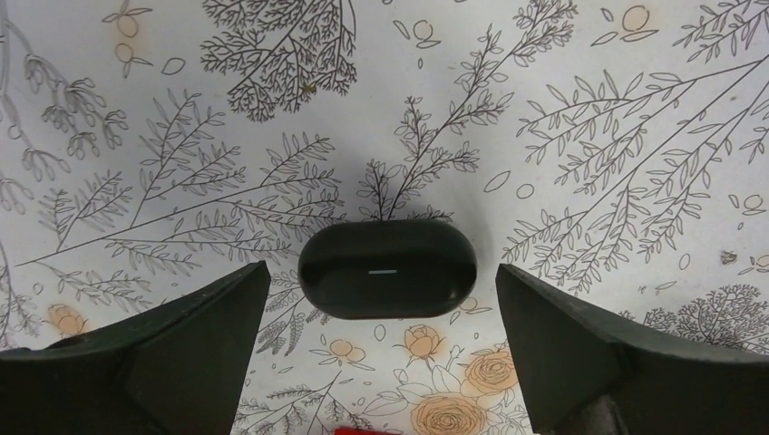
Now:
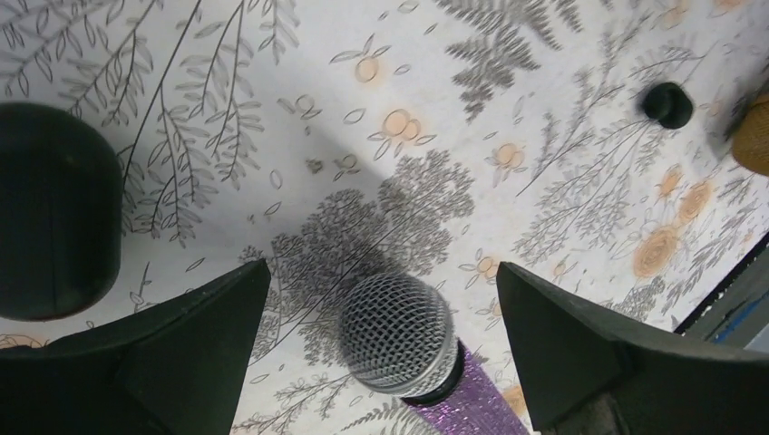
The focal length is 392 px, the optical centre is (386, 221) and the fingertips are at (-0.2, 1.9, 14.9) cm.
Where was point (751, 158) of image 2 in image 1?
out of view
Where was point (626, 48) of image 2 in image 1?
out of view
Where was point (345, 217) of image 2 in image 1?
[728, 309]
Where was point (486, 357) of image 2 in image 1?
out of view
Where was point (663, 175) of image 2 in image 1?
out of view
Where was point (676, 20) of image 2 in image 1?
out of view
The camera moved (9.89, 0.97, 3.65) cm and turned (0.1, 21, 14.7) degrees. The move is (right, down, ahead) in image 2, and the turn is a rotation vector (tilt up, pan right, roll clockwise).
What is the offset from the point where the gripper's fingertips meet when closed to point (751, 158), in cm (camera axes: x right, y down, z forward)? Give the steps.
In image 1: out of view, so can't triangulate
Depth by eye ≈ 22.9 cm
Right of the camera ≈ 21.7 cm
Down from the camera ≈ -3.8 cm
From the fingertips = (right, down, depth) - fingertips = (21.7, -3.8, 22.9) - (-0.2, 1.9, 14.9) = (21.9, -5.7, 8.0) cm
Between the fingers? no
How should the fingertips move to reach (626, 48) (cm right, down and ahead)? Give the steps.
In image 1: out of view, so can't triangulate
Depth by eye ≈ 18.6 cm
Right of the camera ≈ 11.6 cm
Down from the camera ≈ -8.4 cm
From the fingertips = (right, down, depth) - fingertips = (11.6, -8.4, 18.6) - (-0.2, 1.9, 14.9) = (11.8, -10.3, 3.7) cm
Between the fingers? no
